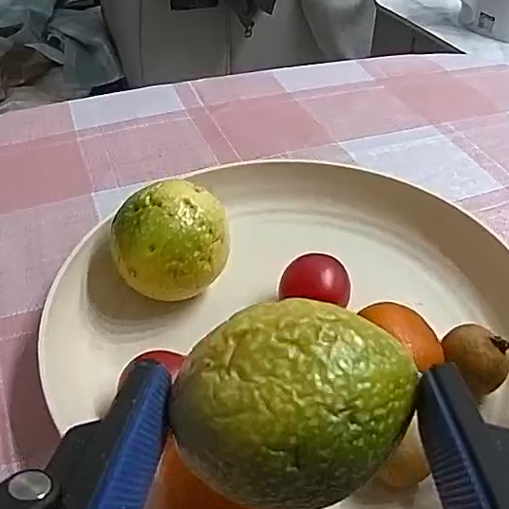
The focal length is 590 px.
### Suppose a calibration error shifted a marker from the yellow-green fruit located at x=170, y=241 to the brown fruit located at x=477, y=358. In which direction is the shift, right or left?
right

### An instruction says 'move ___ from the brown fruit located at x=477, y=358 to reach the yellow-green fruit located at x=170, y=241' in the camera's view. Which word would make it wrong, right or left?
right

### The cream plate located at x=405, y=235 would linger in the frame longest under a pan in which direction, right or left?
right

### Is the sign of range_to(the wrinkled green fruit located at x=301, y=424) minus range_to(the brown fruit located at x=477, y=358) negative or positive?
negative

